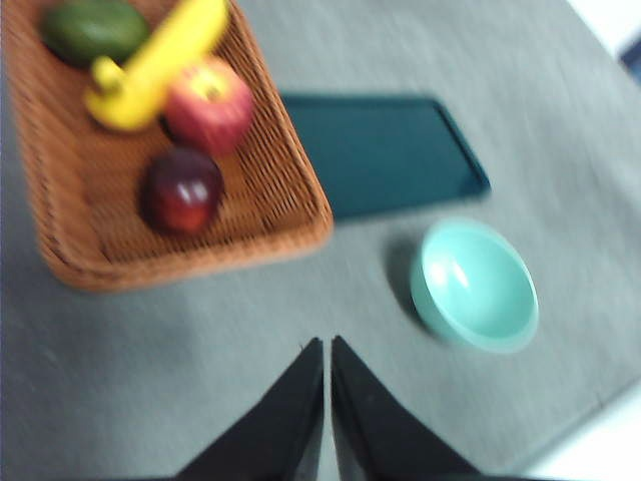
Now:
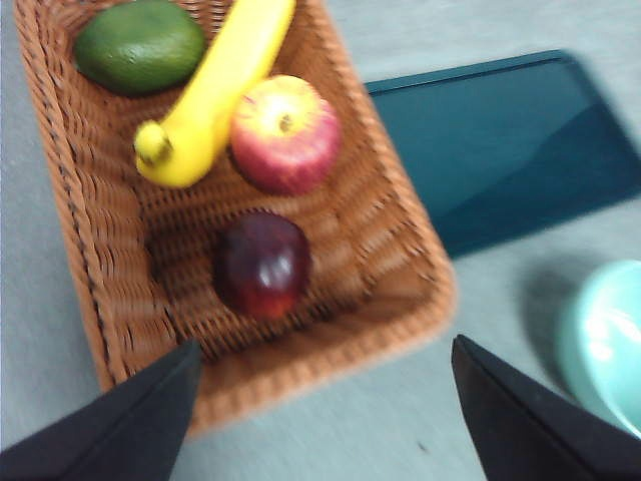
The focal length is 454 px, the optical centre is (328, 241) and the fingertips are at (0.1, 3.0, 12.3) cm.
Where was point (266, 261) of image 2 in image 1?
[188, 181]
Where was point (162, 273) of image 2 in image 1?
[94, 201]
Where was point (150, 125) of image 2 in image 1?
[106, 63]
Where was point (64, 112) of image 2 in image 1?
[31, 60]
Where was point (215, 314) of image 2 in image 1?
[137, 235]
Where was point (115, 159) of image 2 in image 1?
[65, 110]
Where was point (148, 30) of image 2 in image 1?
[106, 14]
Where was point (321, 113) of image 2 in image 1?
[240, 90]
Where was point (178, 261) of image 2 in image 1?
[109, 194]
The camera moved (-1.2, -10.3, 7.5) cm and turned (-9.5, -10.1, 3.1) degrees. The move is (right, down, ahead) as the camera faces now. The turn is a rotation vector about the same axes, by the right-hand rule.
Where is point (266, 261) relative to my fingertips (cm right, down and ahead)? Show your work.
Same point in image 1: (188, 181)
Lens distortion: small
Without the rotation = (188, 181) rotated by (9.5, 10.1, -3.1) degrees = (264, 111)
Parallax in y = 111 - 261 = -150 px
Pixels from centre = 111 - 241 = -130 px
Depth = (focal length × move down - pixels from centre × move ahead) / parallax = (454 × (-10.3) - (-130) × 7.5) / (-150) = (-4676.2 - (-975)) / (-150) = -3701.2 / (-150) = 24.7 cm
Right of the camera = (x - centre x) × depth / focal length = (266 - 328) × 24.7 / 454 = -3.4 cm
Down from the camera = (y - centre y) × depth / focal length = (261 - 241) × 24.7 / 454 = 1.1 cm
From the fingertips = (right, down, depth) - fingertips = (-3.4, 1.1, 24.7) - (0.1, 3.0, 12.3) = (-3.5, -1.9, 12.4) cm
If I closed now, would that point be between the fingertips? no
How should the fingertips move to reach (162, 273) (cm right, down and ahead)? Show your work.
Same point in image 1: (94, 201)
Lens distortion: small
Without the rotation = (94, 201) rotated by (9.5, 10.1, -3.1) degrees = (180, 139)
Parallax in y = 139 - 273 = -134 px
Pixels from centre = 139 - 241 = -102 px
Depth = (focal length × move down - pixels from centre × move ahead) / parallax = (454 × (-10.3) - (-102) × 7.5) / (-134) = (-4676.2 - (-765)) / (-134) = -3911.2 / (-134) = 29.2 cm
Right of the camera = (x - centre x) × depth / focal length = (162 - 328) × 29.2 / 454 = -10.7 cm
Down from the camera = (y - centre y) × depth / focal length = (273 - 241) × 29.2 / 454 = 2.1 cm
From the fingertips = (right, down, depth) - fingertips = (-10.7, 2.1, 29.2) - (0.1, 3.0, 12.3) = (-10.8, -0.9, 16.9) cm
If I closed now, would that point be between the fingertips? no
